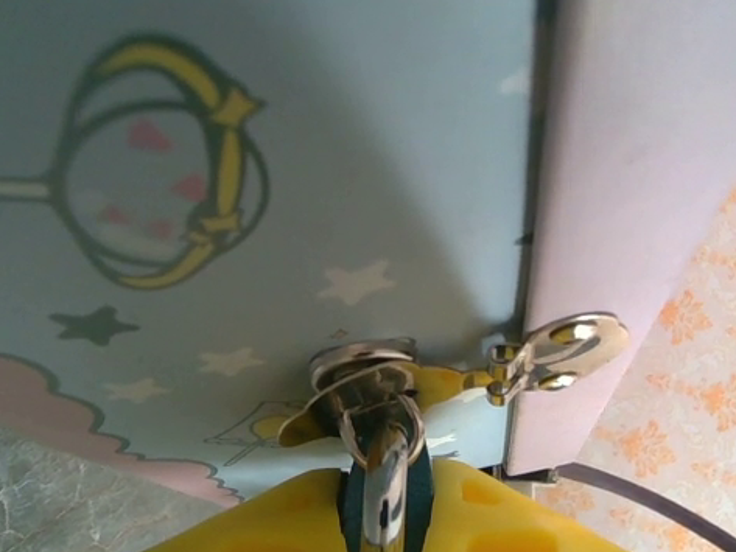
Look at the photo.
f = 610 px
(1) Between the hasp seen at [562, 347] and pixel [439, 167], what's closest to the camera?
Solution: pixel [439, 167]
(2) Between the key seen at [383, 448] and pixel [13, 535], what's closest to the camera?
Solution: the key seen at [383, 448]
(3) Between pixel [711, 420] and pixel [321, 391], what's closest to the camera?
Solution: pixel [321, 391]
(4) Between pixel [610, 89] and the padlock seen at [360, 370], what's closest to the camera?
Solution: pixel [610, 89]
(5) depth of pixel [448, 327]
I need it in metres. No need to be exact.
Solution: about 0.07 metres
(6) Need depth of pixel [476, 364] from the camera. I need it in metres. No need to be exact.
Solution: about 0.08 metres
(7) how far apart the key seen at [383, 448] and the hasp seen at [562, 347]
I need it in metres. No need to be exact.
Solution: about 0.03 metres
